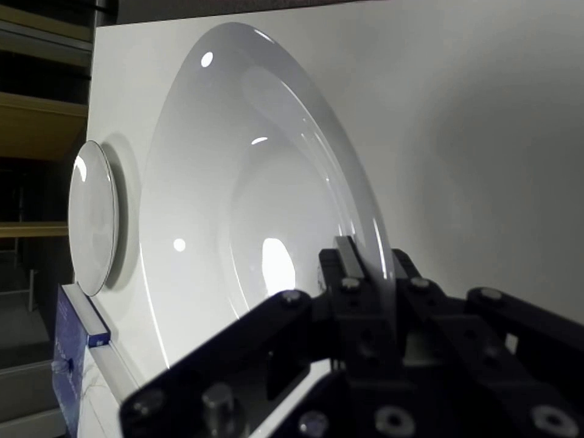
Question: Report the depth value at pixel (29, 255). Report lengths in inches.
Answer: 130.9 inches.

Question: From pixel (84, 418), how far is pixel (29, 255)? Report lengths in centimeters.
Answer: 311.5 centimeters.

